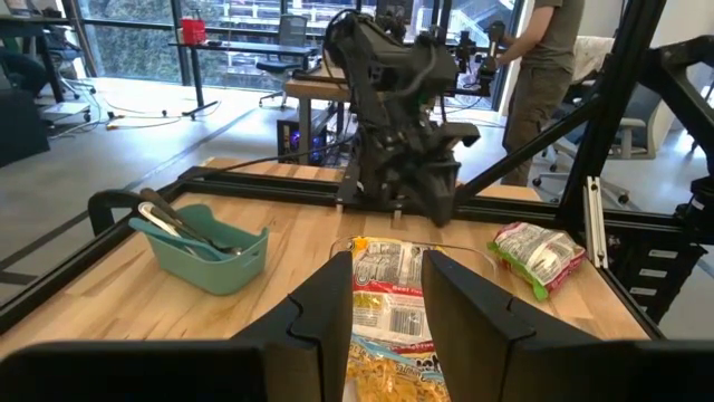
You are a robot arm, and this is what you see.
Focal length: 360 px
At what distance from the camera does the spot at pixel (584,265) appear in inches? Tell me briefly.
=> Around 21.8 inches.
At what distance from the camera does the spot at pixel (17,175) appear in inches? Tell me briefly.
=> Around 102.4 inches.
At what distance from the camera does the spot at pixel (268,269) appear in inches? Tell me briefly.
=> Around 19.9 inches.
